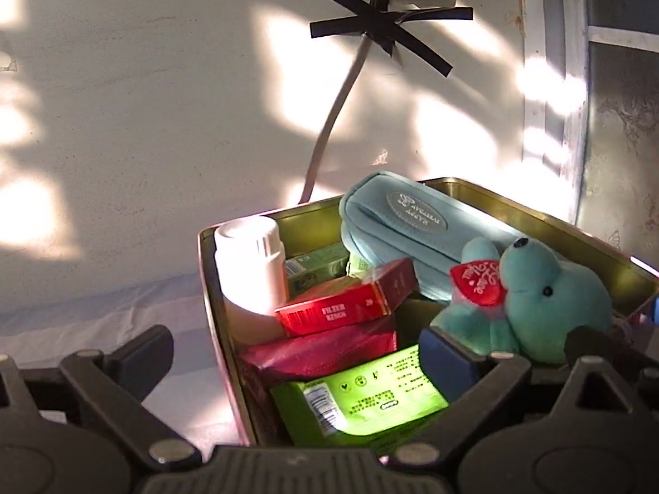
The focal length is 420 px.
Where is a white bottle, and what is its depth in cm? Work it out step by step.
Location: (249, 256)
Opposite edges: (221, 287), (285, 274)
Size in pixels = √((285 − 221)² + (287 − 274)²) = 65 px
Physical size ≈ 4.7 cm
Distance = focal length × physical size / size in pixels = 420 × 4.7 / 65 = 30.4 cm
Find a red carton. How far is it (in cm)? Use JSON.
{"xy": [342, 302], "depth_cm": 25.6}
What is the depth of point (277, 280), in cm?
29.1
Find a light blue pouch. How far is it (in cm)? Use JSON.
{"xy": [392, 219], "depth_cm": 31.2}
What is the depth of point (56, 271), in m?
0.433
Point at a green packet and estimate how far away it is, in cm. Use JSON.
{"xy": [373, 402], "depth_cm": 20.6}
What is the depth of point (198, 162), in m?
0.439
